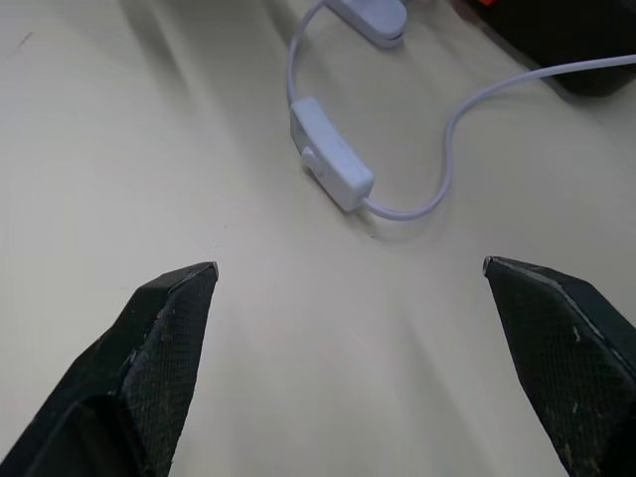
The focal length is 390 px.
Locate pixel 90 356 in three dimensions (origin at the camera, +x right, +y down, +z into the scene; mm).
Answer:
(-36, 19, 62)

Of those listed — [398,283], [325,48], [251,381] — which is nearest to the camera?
[251,381]

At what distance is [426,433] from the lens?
0.523 feet

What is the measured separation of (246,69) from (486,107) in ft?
0.522

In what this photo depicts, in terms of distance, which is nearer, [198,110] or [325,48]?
[198,110]

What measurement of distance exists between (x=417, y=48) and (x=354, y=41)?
48 mm

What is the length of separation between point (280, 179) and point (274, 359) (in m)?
0.089

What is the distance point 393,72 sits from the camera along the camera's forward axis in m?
0.253

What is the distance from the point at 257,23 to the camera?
0.237 metres

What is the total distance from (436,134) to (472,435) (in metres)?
0.165

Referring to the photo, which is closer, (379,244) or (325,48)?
(379,244)

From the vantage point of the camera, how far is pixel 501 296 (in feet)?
0.313

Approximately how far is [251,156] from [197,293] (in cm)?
12.3

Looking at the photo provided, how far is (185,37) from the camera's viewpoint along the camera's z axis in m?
0.219

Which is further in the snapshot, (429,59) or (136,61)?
(429,59)

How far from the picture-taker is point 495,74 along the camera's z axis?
10.97 inches

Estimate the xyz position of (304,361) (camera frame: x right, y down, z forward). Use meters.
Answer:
(-0.004, 0.050, 0.158)

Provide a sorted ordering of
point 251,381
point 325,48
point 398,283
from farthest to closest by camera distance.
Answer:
1. point 325,48
2. point 398,283
3. point 251,381

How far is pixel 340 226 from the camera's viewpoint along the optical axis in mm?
196

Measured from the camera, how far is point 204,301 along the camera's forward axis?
0.094 m

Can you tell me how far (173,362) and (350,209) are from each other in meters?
0.134

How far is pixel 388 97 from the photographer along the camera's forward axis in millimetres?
241

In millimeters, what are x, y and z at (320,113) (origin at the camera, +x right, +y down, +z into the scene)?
(3, -61, 192)
